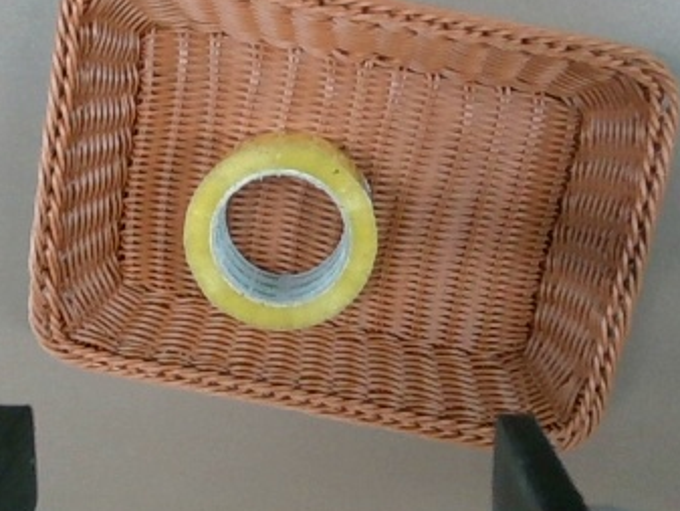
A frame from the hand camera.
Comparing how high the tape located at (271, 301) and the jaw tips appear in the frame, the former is higher.
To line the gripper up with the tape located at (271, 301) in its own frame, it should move 2 cm left and 5 cm down.
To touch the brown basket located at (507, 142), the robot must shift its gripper 13 cm right, 4 cm up and 33 cm forward.
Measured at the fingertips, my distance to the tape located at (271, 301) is 30 cm.
